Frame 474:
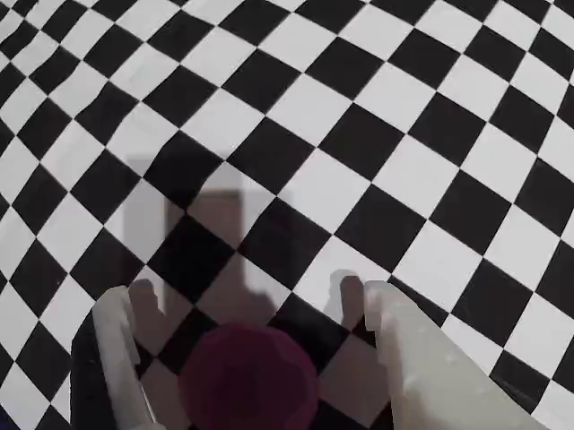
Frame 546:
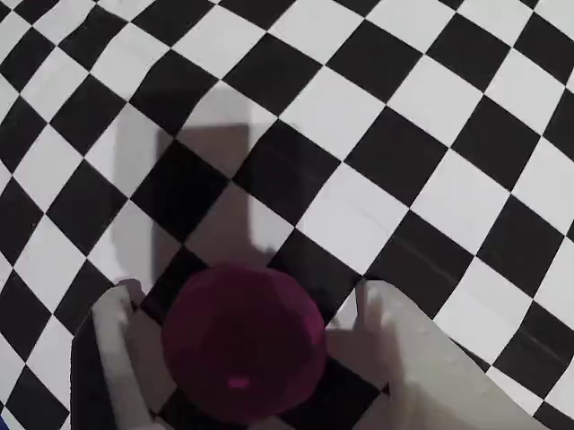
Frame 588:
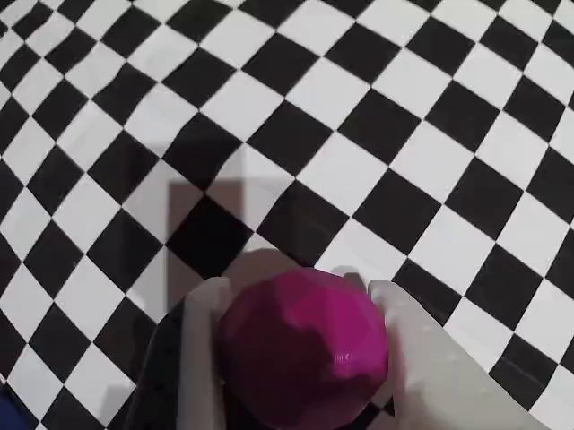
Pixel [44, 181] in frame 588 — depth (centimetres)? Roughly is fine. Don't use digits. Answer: fifteen centimetres
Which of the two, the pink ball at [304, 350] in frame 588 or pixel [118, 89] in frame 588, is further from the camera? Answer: pixel [118, 89] in frame 588
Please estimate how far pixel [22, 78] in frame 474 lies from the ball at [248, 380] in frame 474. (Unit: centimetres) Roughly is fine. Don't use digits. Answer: sixteen centimetres
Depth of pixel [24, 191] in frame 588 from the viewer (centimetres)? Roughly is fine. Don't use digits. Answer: fifteen centimetres
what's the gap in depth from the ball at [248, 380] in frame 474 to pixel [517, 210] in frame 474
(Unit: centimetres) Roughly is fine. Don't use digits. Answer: four centimetres
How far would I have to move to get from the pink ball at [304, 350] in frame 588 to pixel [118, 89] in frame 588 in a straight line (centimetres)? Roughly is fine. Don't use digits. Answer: twelve centimetres
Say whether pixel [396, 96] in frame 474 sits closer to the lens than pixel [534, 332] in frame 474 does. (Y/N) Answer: N
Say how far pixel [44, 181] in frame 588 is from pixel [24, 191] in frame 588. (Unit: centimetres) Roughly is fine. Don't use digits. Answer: one centimetre
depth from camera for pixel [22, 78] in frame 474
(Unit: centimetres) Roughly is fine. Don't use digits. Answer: sixteen centimetres
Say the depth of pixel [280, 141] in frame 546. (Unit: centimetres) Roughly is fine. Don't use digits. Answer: twelve centimetres
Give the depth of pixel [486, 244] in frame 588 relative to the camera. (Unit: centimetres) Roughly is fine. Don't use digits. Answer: fourteen centimetres
